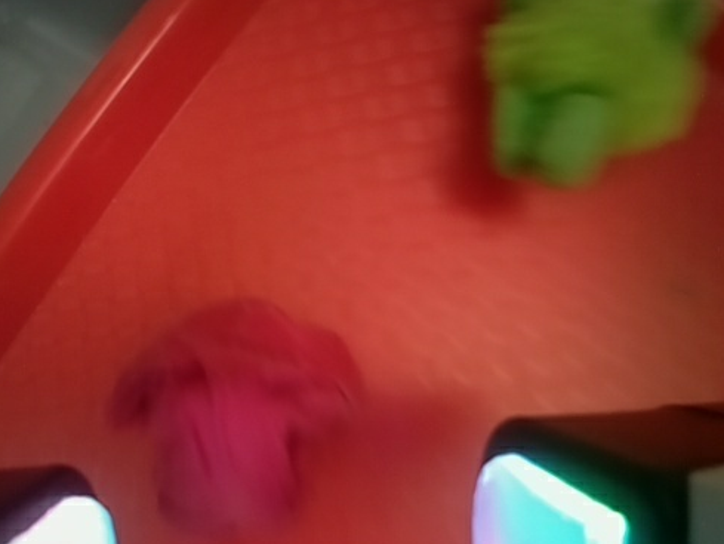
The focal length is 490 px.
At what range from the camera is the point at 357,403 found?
11.4cm

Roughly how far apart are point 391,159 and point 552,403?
0.227 feet

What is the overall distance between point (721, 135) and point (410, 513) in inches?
4.74

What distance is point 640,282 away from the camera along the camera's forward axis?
0.120 metres

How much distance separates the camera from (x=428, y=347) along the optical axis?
0.383 feet

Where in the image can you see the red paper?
(239, 414)

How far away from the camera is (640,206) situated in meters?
0.123

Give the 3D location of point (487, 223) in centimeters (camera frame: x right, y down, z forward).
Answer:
(3.0, -1.2, 12.2)

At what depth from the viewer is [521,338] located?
4.63 inches

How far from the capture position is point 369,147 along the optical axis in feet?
0.407

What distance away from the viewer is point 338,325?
117 mm

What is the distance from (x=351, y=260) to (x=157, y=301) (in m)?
0.049

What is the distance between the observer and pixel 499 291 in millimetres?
119

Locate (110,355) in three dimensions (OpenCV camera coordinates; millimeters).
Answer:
(-63, 21, 115)

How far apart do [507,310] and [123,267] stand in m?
0.095
